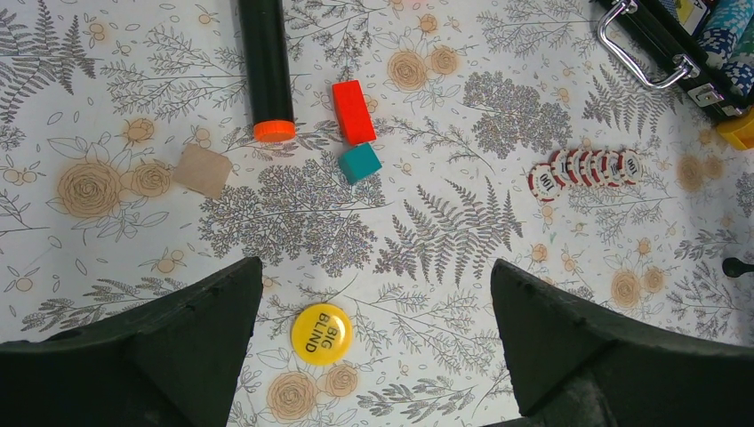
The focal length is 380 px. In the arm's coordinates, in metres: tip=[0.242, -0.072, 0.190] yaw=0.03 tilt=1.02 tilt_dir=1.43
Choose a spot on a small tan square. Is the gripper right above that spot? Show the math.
Small tan square: pixel (203, 171)
Going straight down, the gripper lands at: (315, 265)
Gap right in the image ≈ -0.087 m
Gap up in the image ≈ 0.068 m
Image right, in the arm's axes = (cos(yaw), sin(yaw)) = (cos(0.03), sin(0.03)) = (1.000, 0.030)
Image up, in the arm's axes = (-sin(yaw), cos(yaw)) = (-0.030, 1.000)
Move = gap right · image right + gap up · image up = -0.087 · (1.000, 0.030) + 0.068 · (-0.030, 1.000) = (-0.089, 0.065) m
Target = tip + move = (0.242, -0.072) + (-0.089, 0.065) = (0.153, -0.007) m
Distance to move = √((-0.089)² + 0.065²) = 0.110 m
Lined up (within 0.02 m)? 0.110 ≥ 0.02, so no
